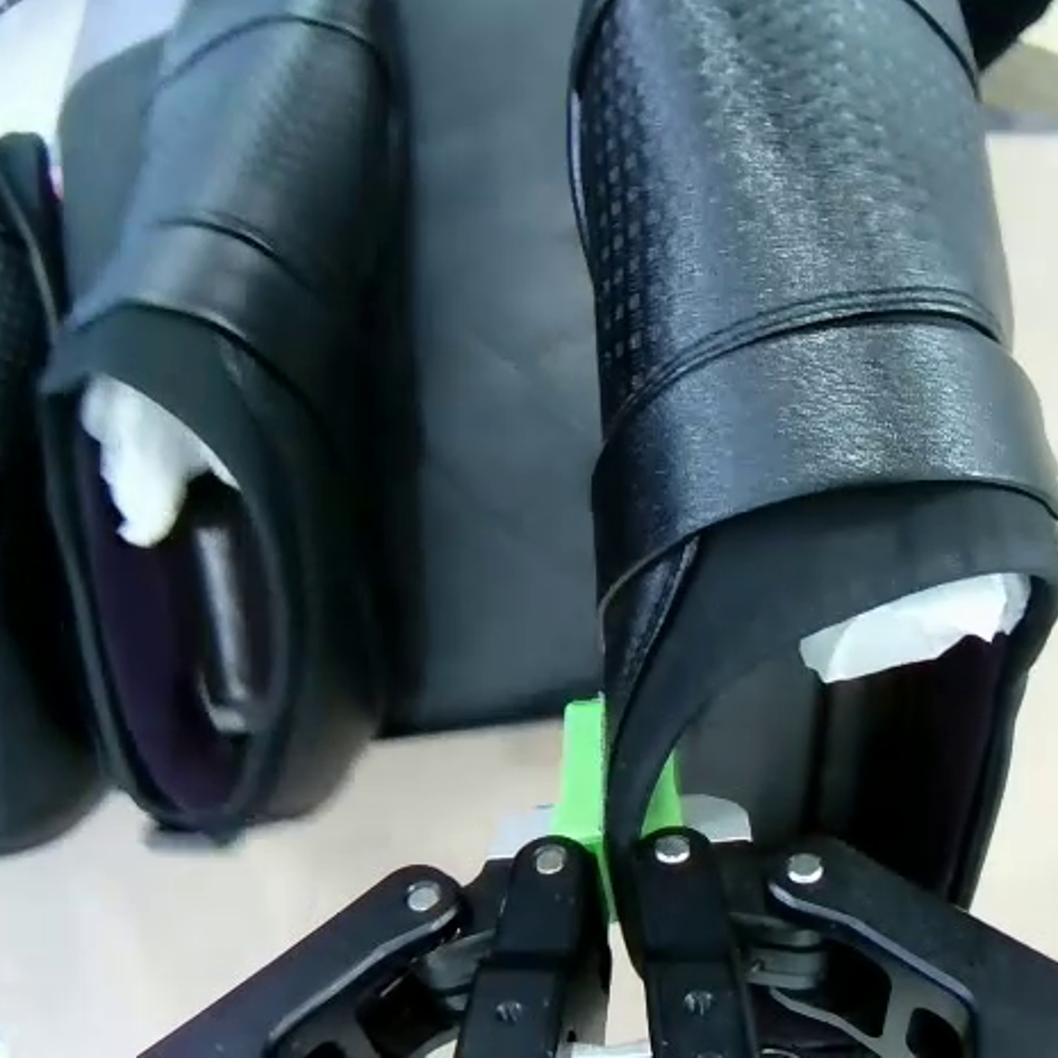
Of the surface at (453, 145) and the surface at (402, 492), the surface at (402, 492) is lower.
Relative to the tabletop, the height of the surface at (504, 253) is 9.2 cm.
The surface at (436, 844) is 0.0 cm above the tabletop.
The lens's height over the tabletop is 31.1 cm.
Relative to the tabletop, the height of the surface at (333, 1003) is 23.1 cm.
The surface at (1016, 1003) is 23.4 cm above the tabletop.
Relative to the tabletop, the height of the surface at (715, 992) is 23.1 cm.
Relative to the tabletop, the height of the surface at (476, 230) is 9.4 cm.
